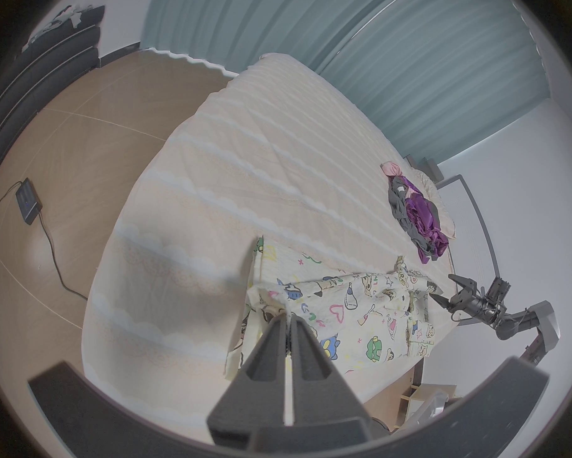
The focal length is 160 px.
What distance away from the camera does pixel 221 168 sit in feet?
0.66

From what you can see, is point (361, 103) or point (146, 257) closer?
point (146, 257)

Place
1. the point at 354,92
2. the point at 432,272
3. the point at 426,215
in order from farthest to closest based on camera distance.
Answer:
the point at 354,92 → the point at 432,272 → the point at 426,215

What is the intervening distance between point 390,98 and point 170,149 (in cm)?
171.4

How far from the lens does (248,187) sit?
21.3 centimetres

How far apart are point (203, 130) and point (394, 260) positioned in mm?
494

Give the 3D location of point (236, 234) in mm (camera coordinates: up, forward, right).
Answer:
(-6, 181, -56)

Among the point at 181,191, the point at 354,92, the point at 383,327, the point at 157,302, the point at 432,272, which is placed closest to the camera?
the point at 157,302

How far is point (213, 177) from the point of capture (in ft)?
0.63

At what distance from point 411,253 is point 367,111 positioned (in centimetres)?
140.4

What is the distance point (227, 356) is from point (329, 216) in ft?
0.82

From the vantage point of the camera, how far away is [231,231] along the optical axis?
179 millimetres

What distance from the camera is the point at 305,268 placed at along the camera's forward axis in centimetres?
17.5

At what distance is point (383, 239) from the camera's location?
1.217ft

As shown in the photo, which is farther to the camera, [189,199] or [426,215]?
[426,215]

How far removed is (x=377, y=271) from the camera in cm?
30.3

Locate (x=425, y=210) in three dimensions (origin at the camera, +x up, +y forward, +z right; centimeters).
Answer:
(7.4, 48.9, 52.1)

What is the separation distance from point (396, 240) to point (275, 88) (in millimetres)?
571

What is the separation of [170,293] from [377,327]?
300 mm

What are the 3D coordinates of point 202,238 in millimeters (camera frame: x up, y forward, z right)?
(-10, 158, -87)

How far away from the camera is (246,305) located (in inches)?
5.86

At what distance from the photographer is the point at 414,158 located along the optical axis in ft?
5.15
